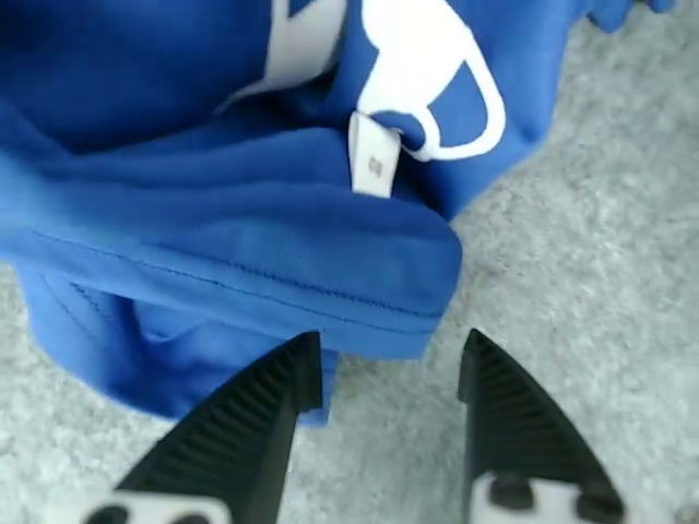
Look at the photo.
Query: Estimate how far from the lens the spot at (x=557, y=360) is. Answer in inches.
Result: Roughly 6.2 inches.
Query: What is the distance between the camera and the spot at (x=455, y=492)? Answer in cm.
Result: The camera is 17.0 centimetres from the spot at (x=455, y=492).
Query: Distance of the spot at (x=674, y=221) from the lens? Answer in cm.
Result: About 14.5 centimetres from the camera.
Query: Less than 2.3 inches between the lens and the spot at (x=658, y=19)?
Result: no
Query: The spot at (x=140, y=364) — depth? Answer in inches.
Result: That's 6.4 inches.
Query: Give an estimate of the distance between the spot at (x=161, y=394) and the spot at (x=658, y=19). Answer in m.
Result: Approximately 0.185 metres.
